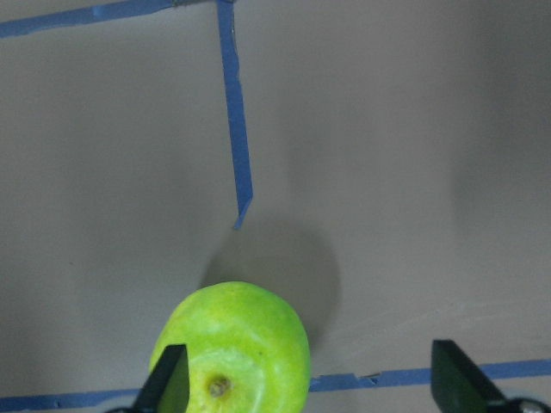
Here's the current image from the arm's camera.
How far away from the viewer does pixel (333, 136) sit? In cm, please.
Close to 22.5cm.
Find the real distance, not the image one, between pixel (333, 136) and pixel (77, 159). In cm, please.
About 15.2cm, straight-line.
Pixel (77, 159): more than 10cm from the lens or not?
yes
